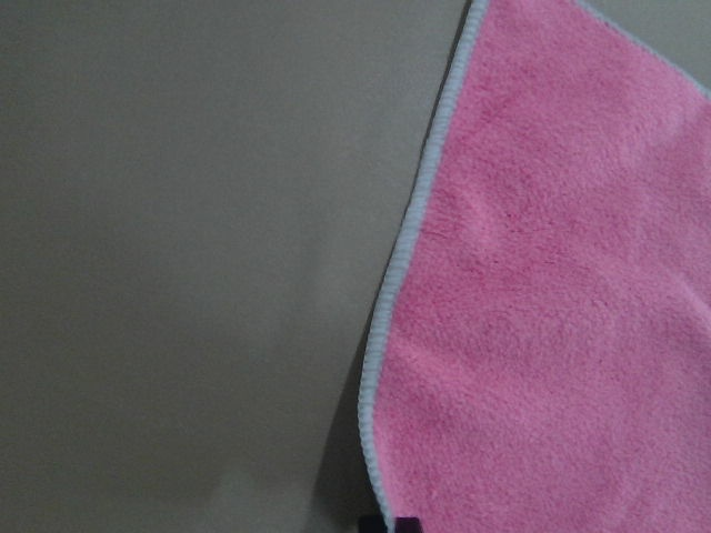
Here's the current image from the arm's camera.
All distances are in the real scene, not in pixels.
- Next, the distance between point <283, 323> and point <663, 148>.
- Approx. 18.5 cm
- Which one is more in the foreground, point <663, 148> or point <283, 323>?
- Point <283, 323>
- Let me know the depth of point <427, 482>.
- Approx. 17.4 cm
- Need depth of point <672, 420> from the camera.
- Approx. 21.9 cm
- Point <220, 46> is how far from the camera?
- Approx. 16.2 cm
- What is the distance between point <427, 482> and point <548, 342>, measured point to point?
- Approx. 6.9 cm
